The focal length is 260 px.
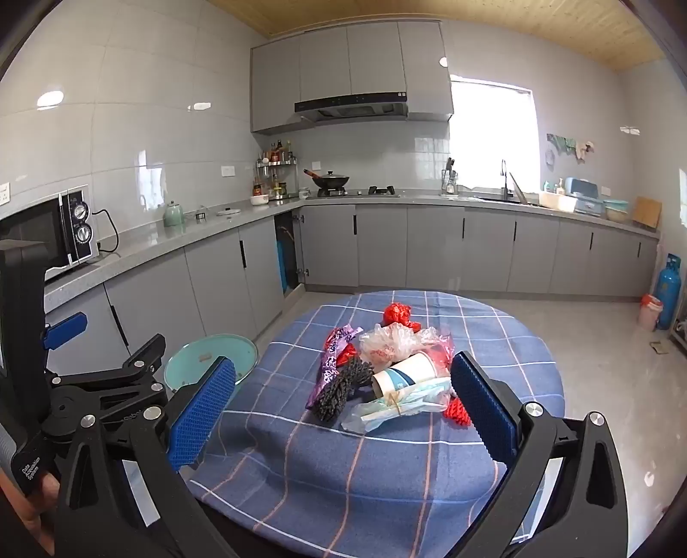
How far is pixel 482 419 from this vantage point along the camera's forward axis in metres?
0.079

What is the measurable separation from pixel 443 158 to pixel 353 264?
130.5cm

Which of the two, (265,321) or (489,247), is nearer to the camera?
(265,321)

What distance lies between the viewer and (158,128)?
115.2 cm

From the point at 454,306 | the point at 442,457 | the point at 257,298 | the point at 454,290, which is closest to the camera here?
the point at 442,457

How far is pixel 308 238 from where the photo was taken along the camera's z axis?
2.103 m

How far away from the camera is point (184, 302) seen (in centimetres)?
94.3

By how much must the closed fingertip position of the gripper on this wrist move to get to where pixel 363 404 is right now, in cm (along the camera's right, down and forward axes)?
(2.9, 12.6, 19.4)

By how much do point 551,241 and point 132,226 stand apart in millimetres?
2894

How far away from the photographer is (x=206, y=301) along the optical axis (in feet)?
3.534

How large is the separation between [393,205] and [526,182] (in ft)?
4.839

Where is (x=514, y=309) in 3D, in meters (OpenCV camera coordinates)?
(1.371, 0.222, 1.762)

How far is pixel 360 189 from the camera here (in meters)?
2.381

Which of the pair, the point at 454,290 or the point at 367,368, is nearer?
the point at 367,368

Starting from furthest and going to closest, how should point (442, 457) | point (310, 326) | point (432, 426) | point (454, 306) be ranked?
point (454, 306) > point (310, 326) > point (432, 426) > point (442, 457)

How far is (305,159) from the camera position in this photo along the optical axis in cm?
240.8

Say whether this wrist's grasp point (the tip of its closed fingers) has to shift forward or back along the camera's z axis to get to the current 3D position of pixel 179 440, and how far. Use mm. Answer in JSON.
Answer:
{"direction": "back", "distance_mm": 68}

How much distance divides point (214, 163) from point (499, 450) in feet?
7.148

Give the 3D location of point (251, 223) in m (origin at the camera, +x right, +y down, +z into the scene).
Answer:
(-0.492, -0.317, 1.388)

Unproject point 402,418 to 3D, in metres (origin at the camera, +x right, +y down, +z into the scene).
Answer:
(0.089, 0.197, 0.337)

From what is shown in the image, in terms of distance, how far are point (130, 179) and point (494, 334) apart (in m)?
1.748

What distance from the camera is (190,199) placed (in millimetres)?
1561

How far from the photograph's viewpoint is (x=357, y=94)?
1.773 metres

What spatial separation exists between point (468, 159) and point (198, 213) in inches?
89.78

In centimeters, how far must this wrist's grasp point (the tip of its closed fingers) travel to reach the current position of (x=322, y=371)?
30.8

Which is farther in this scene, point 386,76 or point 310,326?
point 386,76

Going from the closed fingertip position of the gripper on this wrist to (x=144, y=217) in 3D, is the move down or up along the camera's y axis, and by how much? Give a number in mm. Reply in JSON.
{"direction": "up", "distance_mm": 409}
